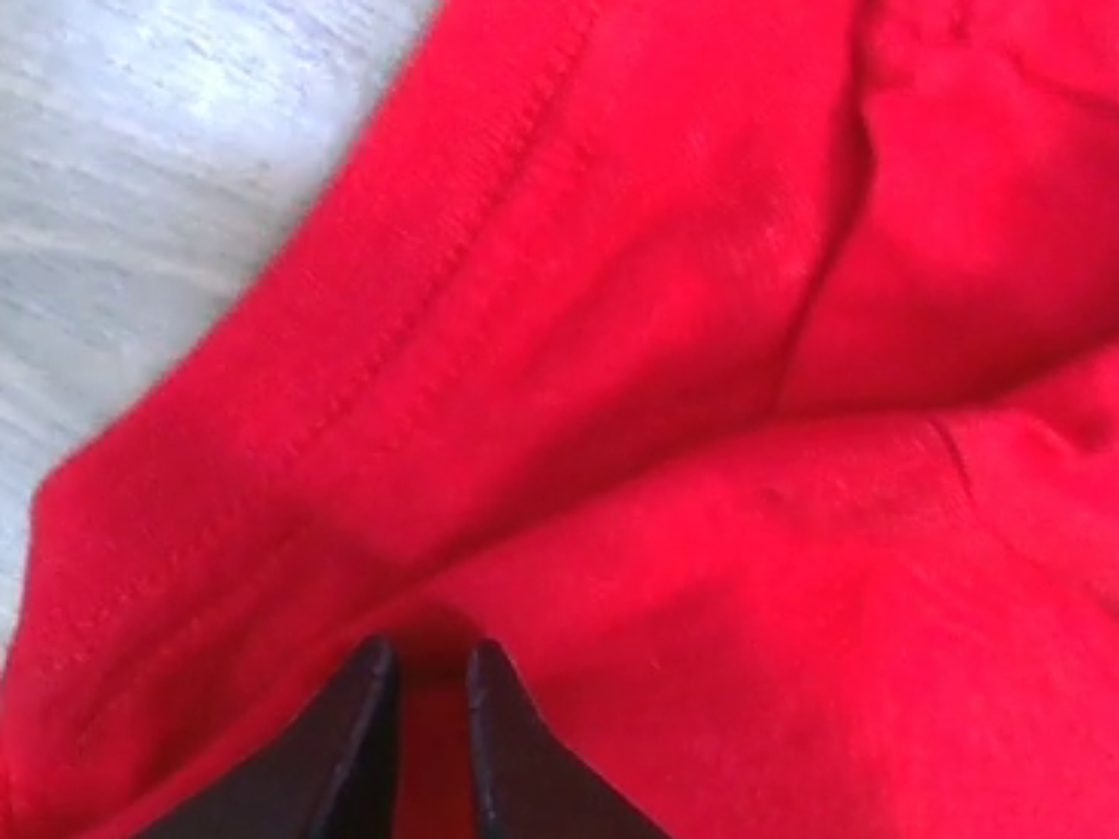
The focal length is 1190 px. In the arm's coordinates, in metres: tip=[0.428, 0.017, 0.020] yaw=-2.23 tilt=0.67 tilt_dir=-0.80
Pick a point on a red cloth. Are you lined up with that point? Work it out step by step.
Red cloth: pixel (855, 314)
Where the gripper would land if it went straight down: (425, 669)
Gap right in the image ≈ 0.054 m
Gap up in the image ≈ 0.043 m
Image right, in the arm's axes = (cos(yaw), sin(yaw)) = (cos(-2.23), sin(-2.23)) = (-0.612, -0.790)
Image up, in the arm's axes = (-sin(yaw), cos(yaw)) = (0.790, -0.612)
Move = gap right * image right + gap up * image up = 0.054 * (-0.612, -0.790) + 0.043 * (0.790, -0.612) = (0.001, -0.069) m
Target = tip + move = (0.428, 0.017) + (0.001, -0.069) = (0.429, -0.052) m
Distance to move = sqrt(0.001^2 + (-0.069)^2) = 0.069 m
Lined up (within 0.02 m)? 0.069 >= 0.02, so no
